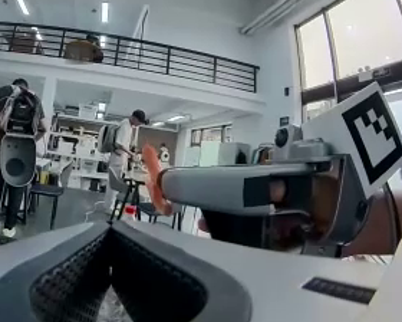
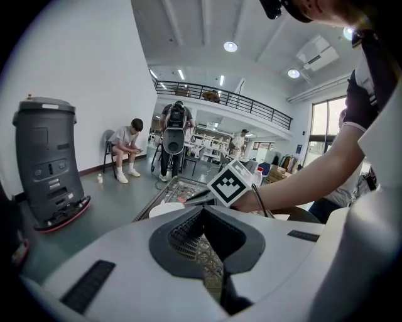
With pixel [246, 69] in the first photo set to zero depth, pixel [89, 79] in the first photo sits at -200 cm.
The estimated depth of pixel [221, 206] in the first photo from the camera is 15 cm.
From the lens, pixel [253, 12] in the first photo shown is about 552 cm away.
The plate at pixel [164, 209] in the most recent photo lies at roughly 31 cm from the camera.
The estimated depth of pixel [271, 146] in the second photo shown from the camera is 565 cm.
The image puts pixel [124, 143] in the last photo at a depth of 126 cm.
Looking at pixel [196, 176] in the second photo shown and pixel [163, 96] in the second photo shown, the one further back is pixel [163, 96] in the second photo shown.
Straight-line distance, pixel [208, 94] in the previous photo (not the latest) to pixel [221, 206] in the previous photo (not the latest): 518 cm.
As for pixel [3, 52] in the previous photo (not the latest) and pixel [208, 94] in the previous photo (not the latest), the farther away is pixel [208, 94] in the previous photo (not the latest).
